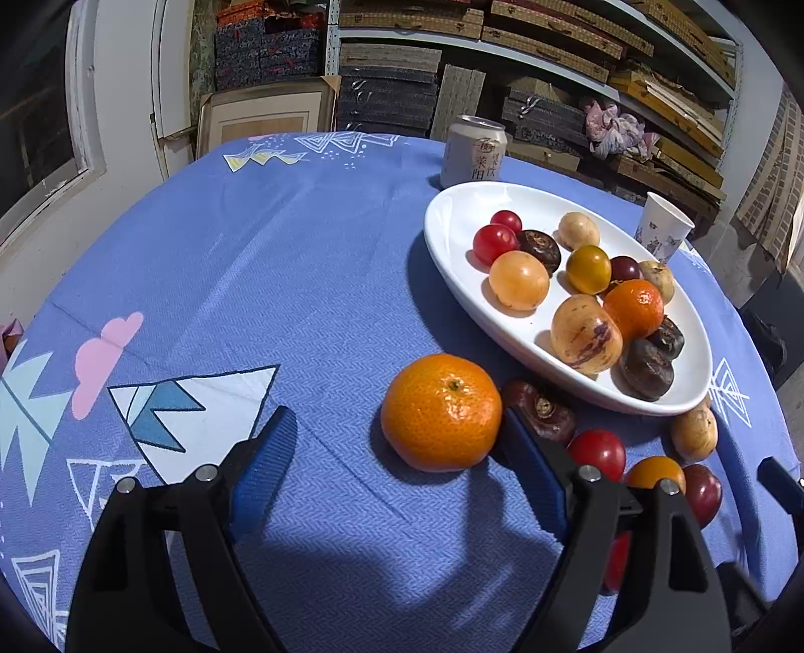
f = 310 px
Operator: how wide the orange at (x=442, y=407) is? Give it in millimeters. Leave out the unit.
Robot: 44
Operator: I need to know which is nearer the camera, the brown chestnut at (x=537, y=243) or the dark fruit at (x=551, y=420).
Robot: dark fruit
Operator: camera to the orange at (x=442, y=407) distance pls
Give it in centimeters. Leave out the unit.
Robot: 10.2
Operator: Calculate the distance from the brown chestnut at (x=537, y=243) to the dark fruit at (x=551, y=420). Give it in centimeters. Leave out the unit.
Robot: 13.7
